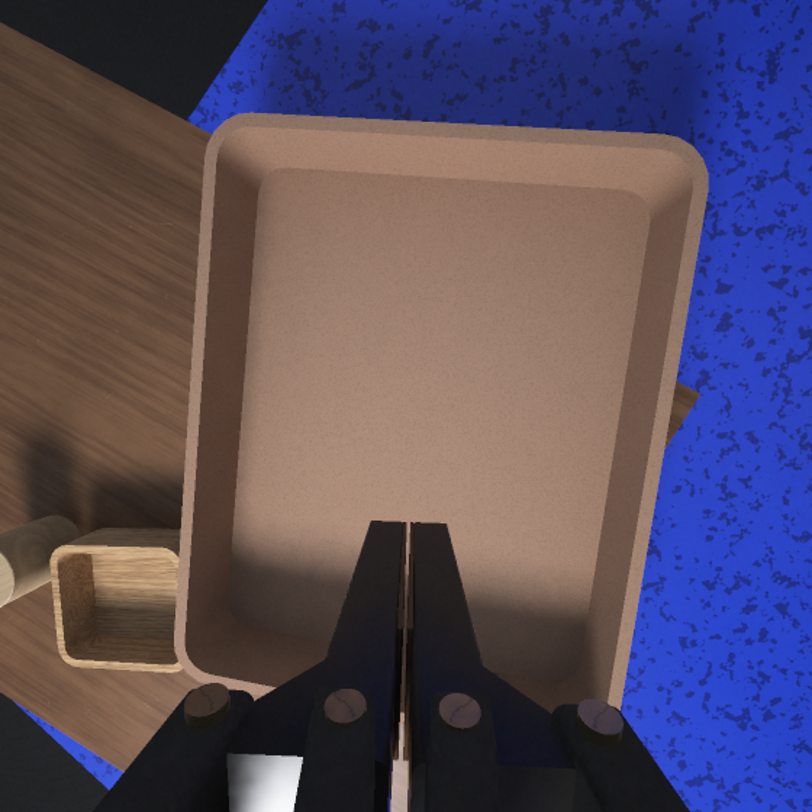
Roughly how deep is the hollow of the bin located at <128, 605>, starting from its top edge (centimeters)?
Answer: 3 centimeters.
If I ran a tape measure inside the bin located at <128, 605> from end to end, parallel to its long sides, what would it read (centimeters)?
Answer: 8 centimeters.
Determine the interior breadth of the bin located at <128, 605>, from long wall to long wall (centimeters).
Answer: 7 centimeters.
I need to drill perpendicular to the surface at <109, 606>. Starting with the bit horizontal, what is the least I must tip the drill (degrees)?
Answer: 90°.
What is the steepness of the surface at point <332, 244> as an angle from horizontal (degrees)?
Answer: 0°.
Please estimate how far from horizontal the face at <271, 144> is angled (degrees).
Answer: 90°.
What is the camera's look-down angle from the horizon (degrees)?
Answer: 81°.
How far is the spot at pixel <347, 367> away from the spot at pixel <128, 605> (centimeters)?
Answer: 23 centimeters.
